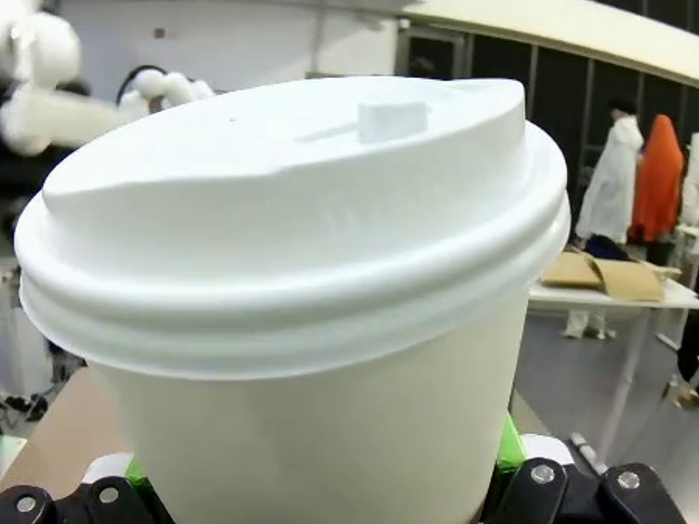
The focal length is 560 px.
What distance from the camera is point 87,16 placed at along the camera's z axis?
18.514 ft

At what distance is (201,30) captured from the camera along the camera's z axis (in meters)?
5.889

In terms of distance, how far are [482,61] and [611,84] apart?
5.688 ft

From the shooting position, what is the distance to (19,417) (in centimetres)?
210.9

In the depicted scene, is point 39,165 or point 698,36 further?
point 698,36

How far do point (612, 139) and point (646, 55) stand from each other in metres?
3.808

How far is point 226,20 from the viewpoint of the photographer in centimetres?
590.5

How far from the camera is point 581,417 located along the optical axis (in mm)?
2763

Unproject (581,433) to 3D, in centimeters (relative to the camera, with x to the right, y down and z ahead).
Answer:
(116.9, 85.3, 259.5)

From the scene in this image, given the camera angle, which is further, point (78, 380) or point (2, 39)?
point (78, 380)

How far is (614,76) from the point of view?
632.1 cm

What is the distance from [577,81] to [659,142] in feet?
8.375

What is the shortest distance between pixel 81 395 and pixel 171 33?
5946 millimetres

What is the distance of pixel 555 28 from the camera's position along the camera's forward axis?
5976mm

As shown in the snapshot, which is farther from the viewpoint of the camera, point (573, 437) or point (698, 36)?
point (698, 36)

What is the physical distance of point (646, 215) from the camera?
4180 millimetres

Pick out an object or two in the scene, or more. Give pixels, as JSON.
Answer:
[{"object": "cup", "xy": [303, 257]}]

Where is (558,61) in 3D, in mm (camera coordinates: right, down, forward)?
(2549, -2398, 6252)
